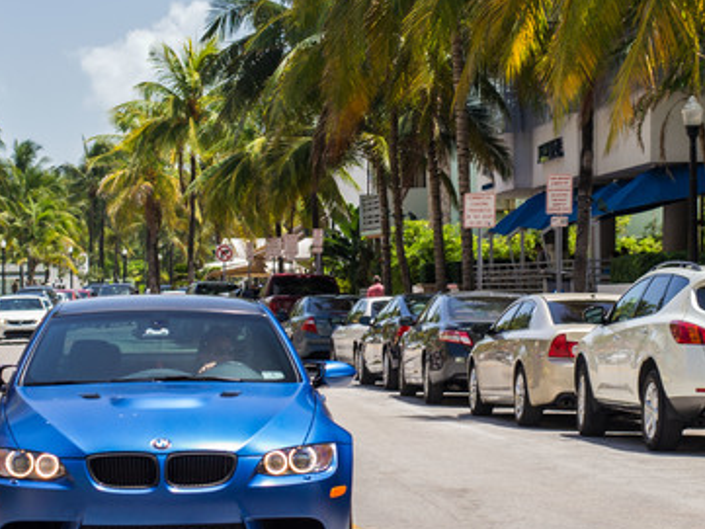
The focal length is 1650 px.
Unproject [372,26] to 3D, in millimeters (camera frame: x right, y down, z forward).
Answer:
(379, -4616, 32086)

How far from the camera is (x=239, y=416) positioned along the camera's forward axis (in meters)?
8.02

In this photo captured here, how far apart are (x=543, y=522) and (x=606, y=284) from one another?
2652cm

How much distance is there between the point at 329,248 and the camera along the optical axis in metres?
57.9

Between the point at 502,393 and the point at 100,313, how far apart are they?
463 inches

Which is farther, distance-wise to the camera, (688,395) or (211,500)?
(688,395)

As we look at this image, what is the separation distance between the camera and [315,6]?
36534 millimetres

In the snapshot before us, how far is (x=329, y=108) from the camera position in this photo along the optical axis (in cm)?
3980

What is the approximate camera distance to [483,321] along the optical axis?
22926mm

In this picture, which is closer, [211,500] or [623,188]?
[211,500]

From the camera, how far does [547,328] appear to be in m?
19.3

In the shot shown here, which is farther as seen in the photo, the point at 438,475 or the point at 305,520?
the point at 438,475

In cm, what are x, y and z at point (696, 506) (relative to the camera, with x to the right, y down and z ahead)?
(252, 177, 1211)

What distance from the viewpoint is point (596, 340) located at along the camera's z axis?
1777 cm

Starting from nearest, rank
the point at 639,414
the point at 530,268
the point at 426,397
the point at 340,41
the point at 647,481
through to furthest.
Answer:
the point at 647,481
the point at 639,414
the point at 426,397
the point at 340,41
the point at 530,268

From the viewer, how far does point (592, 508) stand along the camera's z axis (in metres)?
11.9

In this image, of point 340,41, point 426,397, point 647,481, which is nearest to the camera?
point 647,481

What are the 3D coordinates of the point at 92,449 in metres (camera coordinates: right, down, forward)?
(-1.20, 0.86, 7.65)

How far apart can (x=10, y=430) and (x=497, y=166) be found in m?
39.8

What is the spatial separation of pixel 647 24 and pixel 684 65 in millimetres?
10861

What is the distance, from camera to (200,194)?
73046 millimetres

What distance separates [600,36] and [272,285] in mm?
20076

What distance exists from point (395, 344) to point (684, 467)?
12149mm
